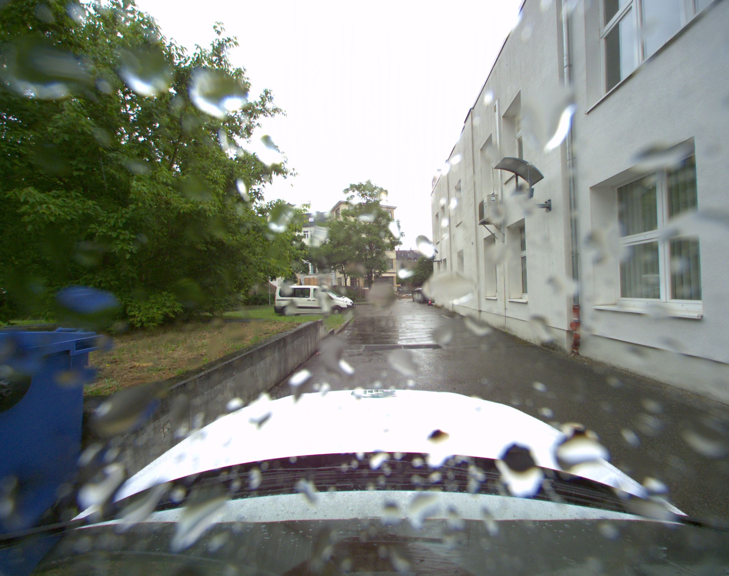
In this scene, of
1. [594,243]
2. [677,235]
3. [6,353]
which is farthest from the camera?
[594,243]

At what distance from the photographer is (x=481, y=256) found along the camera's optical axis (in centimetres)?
1087

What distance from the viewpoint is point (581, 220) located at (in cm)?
551

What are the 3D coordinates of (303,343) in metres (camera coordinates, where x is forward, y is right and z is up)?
(5.90, -1.44, -1.23)

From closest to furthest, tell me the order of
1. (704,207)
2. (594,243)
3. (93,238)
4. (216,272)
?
(704,207)
(93,238)
(594,243)
(216,272)

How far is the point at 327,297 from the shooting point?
52.5 feet

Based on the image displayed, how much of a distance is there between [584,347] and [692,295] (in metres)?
2.26

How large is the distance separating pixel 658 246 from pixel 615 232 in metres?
0.94

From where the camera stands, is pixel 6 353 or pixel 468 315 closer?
pixel 6 353

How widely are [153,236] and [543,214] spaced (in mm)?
8338

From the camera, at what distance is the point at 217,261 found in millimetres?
6737

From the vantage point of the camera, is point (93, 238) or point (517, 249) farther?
point (517, 249)

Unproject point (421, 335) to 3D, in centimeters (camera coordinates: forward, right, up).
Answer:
(899, 171, -159)

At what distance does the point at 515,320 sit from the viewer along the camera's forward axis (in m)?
8.17

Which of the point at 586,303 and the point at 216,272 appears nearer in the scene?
the point at 586,303

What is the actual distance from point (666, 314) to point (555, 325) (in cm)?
245

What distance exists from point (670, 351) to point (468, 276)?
353 inches

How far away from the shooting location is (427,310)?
56.7 feet

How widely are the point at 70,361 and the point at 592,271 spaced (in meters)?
7.23

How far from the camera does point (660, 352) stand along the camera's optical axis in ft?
13.2

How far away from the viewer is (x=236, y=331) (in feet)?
18.6

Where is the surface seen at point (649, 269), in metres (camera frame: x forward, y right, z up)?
(4.80, 4.92, 0.30)

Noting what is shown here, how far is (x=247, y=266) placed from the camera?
748 cm
